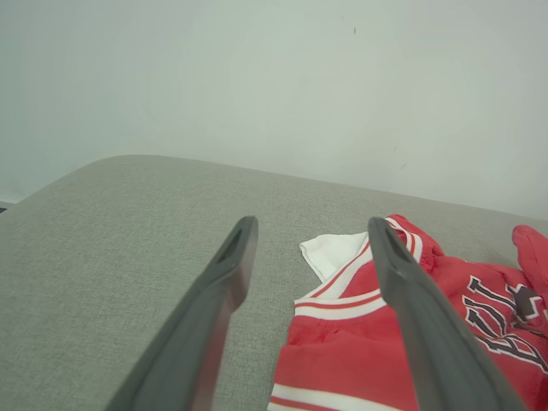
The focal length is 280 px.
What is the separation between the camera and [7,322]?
0.21m

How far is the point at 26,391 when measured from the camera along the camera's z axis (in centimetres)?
17.3

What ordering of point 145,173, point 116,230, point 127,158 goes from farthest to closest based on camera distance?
point 127,158 → point 145,173 → point 116,230

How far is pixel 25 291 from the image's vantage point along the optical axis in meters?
0.23

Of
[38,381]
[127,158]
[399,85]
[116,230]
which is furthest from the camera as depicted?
[399,85]

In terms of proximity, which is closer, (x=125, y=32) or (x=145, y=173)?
(x=145, y=173)

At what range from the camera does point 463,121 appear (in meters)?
0.56

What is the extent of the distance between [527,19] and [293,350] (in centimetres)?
70.7

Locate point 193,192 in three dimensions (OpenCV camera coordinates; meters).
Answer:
(-0.104, -0.017, 0.372)

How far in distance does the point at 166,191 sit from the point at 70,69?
44.2 cm

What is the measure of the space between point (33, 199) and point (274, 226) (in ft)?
0.96

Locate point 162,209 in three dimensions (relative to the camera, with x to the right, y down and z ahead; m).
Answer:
(-0.127, 0.004, 0.334)

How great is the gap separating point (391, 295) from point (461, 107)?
2.072 ft

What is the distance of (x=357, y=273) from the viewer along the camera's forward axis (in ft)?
0.80

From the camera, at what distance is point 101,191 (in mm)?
366

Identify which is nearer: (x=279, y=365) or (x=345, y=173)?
(x=279, y=365)

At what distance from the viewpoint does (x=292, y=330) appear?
209mm

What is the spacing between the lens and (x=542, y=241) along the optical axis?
0.26m

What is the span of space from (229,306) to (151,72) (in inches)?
24.52

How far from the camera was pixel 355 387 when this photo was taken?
6.87 inches

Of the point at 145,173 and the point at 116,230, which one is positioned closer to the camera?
the point at 116,230

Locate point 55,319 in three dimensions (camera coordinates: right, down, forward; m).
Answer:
(-0.157, 0.083, 0.212)

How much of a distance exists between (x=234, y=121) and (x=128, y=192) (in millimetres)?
309
